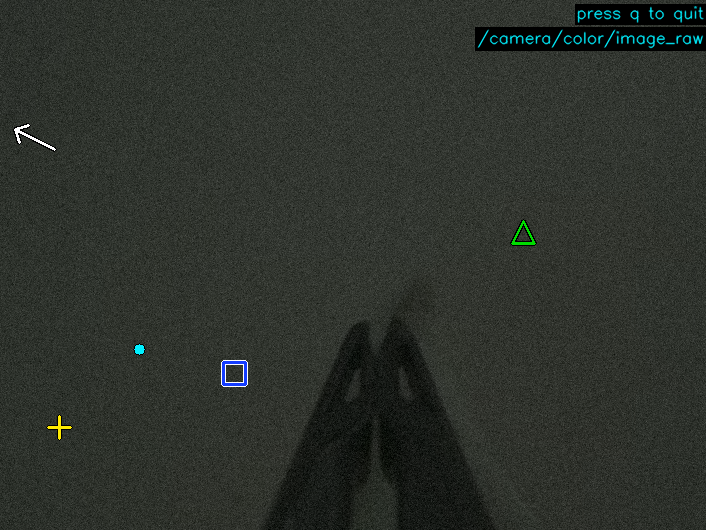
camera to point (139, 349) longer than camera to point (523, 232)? no
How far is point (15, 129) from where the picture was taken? 32.7 cm
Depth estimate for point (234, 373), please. 34.3 cm
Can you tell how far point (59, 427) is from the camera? 29.3 cm
